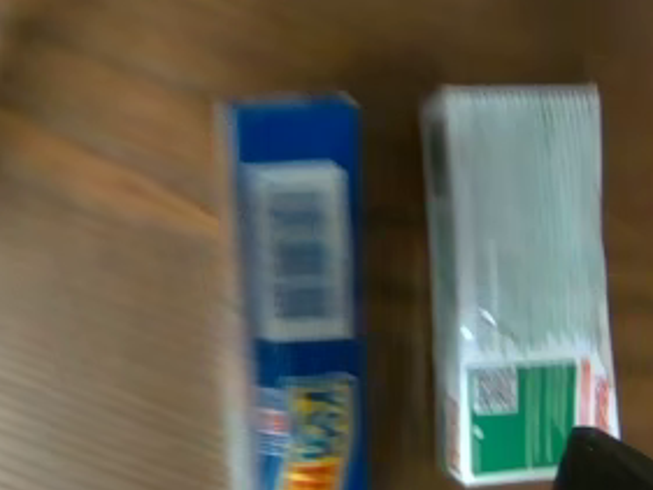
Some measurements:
How far is point (75, 63) beyond point (300, 335) as seen from the camera, in centimeters? Tell me briefly. -> It's 8.9 centimetres deeper.
delta depth point (616, 370) vs point (31, 375), in centimeters? Tell me briefly. -> 4.9 centimetres more distance.
Less than 59 centimetres from the camera: is that where point (359, 3) is? (Y/N) -> Y.
I want to know how far point (551, 138) is from the camera. (Unit: centimeters) Tell me briefly. -> Around 24.6 centimetres.
